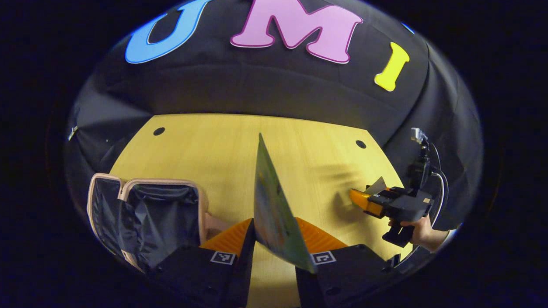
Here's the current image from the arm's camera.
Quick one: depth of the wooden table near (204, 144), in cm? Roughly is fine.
~41 cm

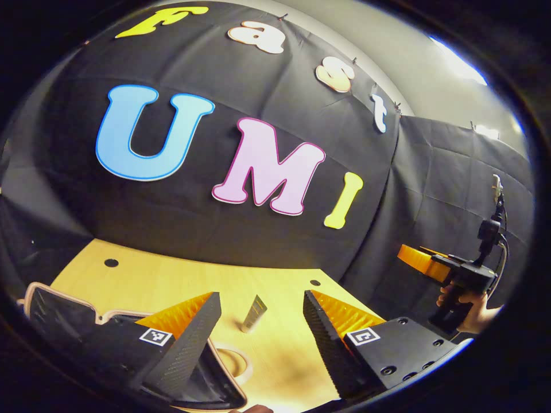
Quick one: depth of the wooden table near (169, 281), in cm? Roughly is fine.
~49 cm

